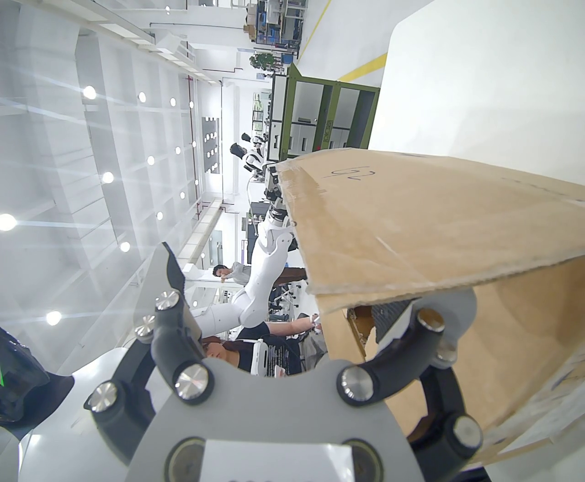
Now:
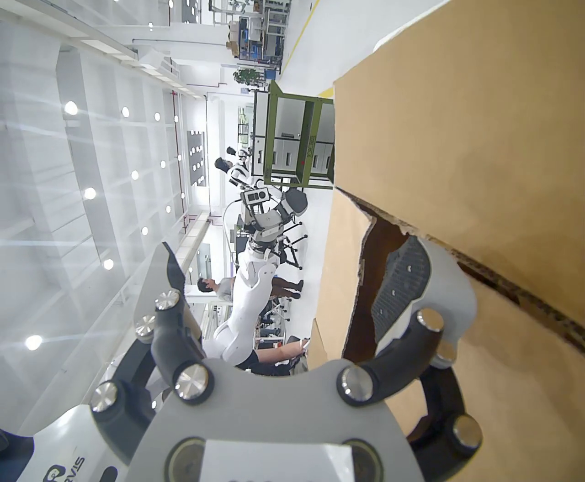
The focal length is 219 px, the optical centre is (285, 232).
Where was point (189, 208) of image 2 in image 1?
[202, 195]
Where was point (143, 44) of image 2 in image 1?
[160, 28]
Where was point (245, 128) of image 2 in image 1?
[259, 115]
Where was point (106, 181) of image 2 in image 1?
[123, 166]
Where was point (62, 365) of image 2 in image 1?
[80, 340]
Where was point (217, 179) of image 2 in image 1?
[231, 166]
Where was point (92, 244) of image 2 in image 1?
[110, 227]
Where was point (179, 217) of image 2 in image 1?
[193, 203]
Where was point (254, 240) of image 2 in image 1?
[275, 208]
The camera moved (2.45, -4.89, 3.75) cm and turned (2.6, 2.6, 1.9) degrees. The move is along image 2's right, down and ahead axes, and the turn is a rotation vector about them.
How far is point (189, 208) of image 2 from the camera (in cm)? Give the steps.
Match in image 1: (202, 195)
Lens distortion: small
With the camera's turn undone = (202, 195) rotated by (-2.6, -2.6, -1.9) degrees = (190, 208)
Disparity in x = 190 - 189 = 1 px, too small to triangulate
Estimated depth: about 687.6 cm
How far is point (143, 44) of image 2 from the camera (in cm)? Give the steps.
Match in image 1: (160, 28)
Lens distortion: too large to triangulate
Estimated depth: about 463.5 cm
